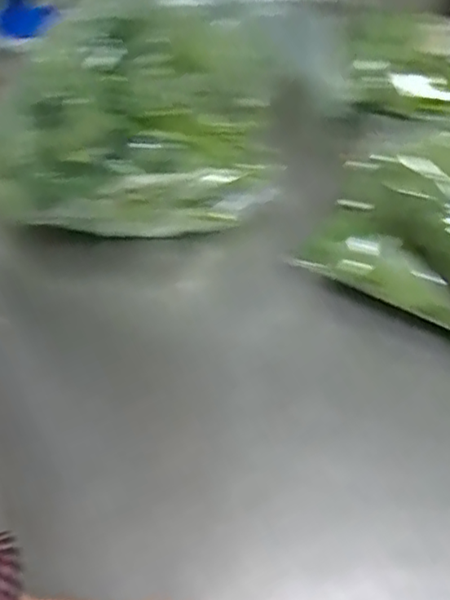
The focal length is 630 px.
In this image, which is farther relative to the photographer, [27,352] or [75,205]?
[27,352]

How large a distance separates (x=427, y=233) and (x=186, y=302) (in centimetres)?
34.1

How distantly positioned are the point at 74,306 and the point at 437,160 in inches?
18.12

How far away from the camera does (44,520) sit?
0.61 metres

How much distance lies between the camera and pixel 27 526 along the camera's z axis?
60.0 centimetres

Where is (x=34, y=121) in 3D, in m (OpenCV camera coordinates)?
(-0.191, -0.180, 0.640)

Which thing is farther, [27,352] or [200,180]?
[27,352]

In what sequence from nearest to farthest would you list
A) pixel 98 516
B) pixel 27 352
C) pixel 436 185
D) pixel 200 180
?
pixel 436 185 → pixel 98 516 → pixel 200 180 → pixel 27 352

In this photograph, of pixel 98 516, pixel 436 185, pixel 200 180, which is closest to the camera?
pixel 436 185

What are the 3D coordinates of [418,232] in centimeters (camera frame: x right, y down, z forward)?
(18.8, -6.5, 60.7)

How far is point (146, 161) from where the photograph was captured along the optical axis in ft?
2.13

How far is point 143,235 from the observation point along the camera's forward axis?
0.73 meters

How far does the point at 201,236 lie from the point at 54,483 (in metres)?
0.32

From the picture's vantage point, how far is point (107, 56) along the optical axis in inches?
23.96

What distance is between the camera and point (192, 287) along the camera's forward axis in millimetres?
812

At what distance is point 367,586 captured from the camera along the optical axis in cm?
53.8

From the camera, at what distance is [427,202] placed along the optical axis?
58.5 centimetres

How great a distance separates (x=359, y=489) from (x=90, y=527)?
0.27 m

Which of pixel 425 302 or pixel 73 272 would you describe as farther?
pixel 73 272

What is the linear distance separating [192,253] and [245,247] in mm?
70

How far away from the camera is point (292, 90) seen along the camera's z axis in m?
0.73

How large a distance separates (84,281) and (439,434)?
0.44m

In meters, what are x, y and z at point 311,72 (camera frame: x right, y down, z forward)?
(0.099, -0.260, 0.722)
